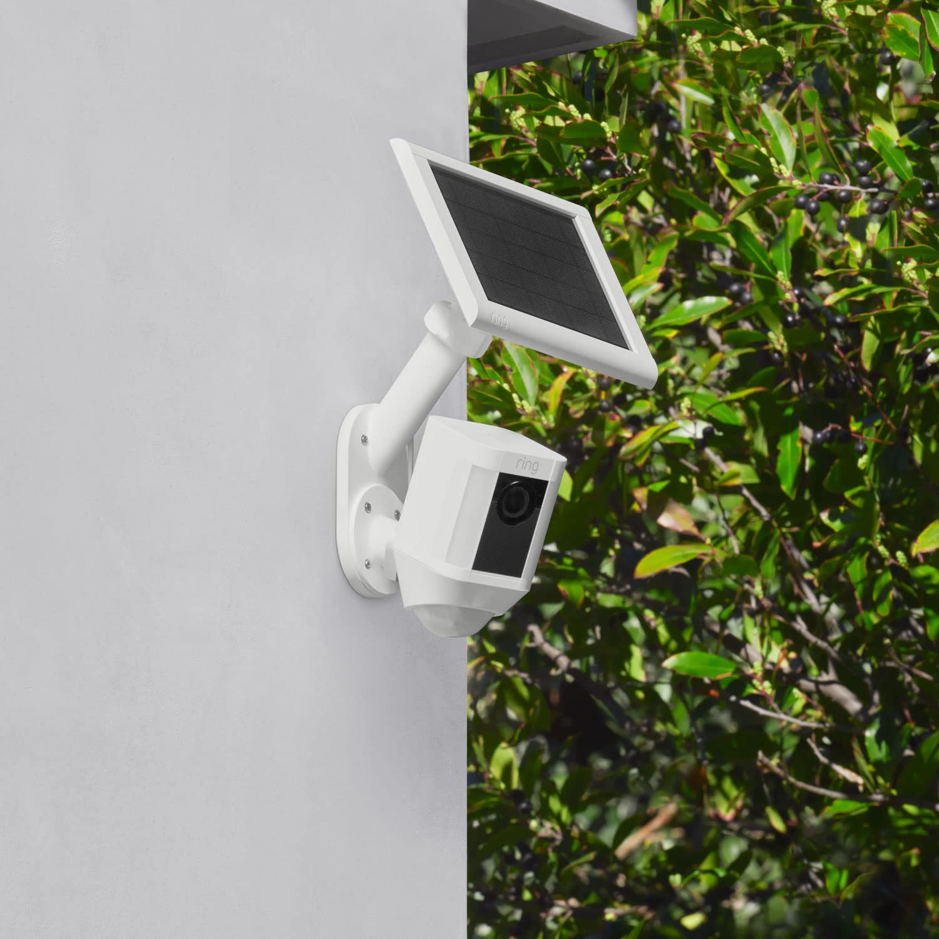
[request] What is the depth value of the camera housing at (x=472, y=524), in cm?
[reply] about 106.9 centimeters
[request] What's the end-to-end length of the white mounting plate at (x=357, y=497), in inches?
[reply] about 4.5 inches
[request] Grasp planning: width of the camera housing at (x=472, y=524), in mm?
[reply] about 80 millimeters
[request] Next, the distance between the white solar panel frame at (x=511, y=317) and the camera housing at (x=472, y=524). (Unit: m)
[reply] about 0.118 meters
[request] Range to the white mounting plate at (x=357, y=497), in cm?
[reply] about 114.7 centimeters
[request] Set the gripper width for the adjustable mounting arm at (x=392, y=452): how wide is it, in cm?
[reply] about 4.5 centimeters
